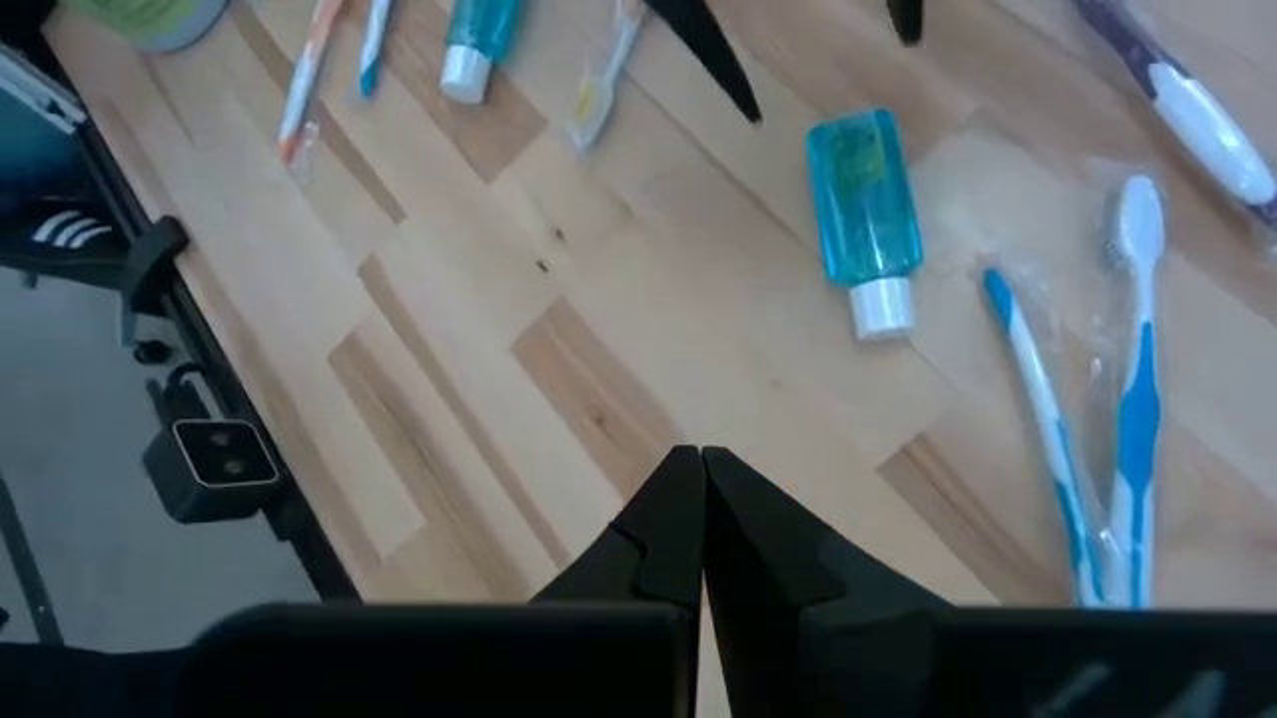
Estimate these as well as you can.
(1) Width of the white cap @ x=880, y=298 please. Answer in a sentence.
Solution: The white cap @ x=880, y=298 measures 0.020 metres across.
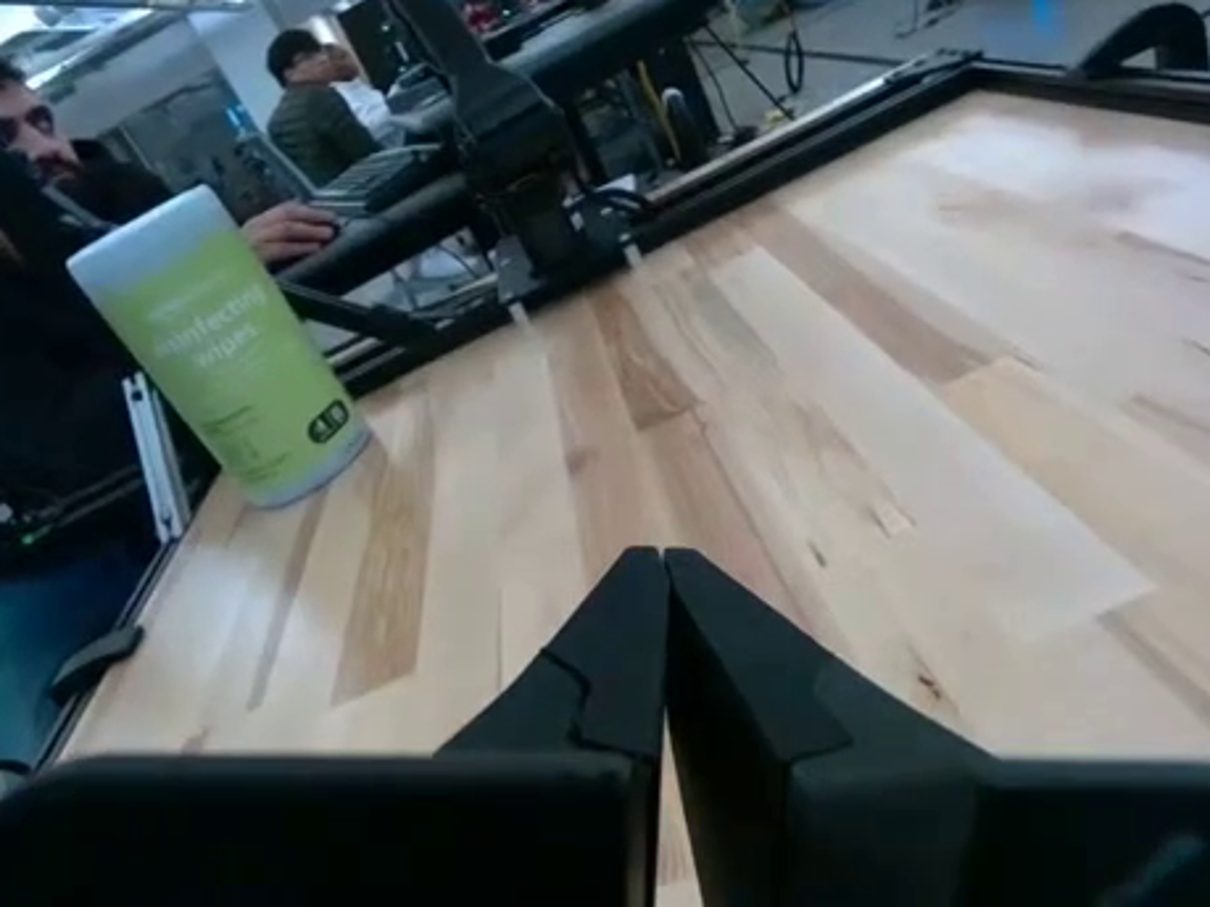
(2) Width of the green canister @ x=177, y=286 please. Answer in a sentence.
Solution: The green canister @ x=177, y=286 measures 0.101 metres across.
